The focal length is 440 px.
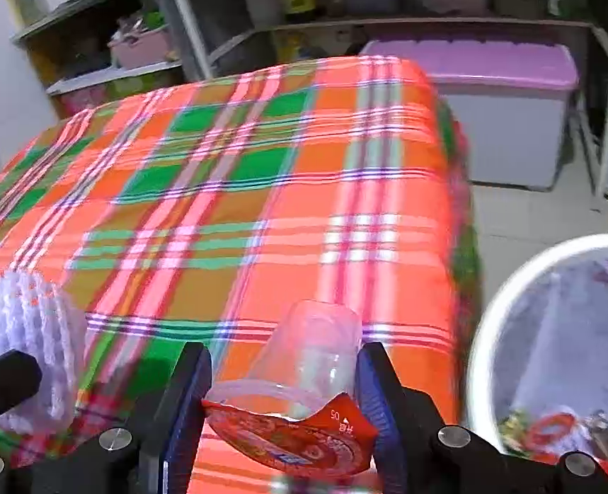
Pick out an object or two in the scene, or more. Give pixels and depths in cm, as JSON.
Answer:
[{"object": "metal shelf rack", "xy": [427, 20], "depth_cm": 98.9}, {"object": "purple-lidded storage box", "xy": [481, 105], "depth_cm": 89.1}, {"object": "peeled red lid", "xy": [294, 441], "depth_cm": 9.9}]

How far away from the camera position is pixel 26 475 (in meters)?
0.06

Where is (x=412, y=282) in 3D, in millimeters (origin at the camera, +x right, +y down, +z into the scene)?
(59, 19, 232)

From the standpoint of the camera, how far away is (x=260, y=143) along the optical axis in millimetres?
388

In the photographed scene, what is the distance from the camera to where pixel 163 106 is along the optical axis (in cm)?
50.6

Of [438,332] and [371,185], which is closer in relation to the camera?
[438,332]

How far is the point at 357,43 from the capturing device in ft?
3.92

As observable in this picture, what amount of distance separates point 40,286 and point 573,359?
394 millimetres

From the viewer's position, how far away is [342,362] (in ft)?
0.38

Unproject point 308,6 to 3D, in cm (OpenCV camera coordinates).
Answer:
(2.0, -70.0, 113.4)

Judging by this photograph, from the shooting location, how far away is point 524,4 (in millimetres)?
873

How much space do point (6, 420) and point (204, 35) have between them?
1.14 m

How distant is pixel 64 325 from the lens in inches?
5.91

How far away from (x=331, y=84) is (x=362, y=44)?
0.88 metres

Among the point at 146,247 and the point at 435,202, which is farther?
the point at 146,247

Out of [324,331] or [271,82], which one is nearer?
[324,331]

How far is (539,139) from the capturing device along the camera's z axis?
892mm

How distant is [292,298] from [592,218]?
0.98 m
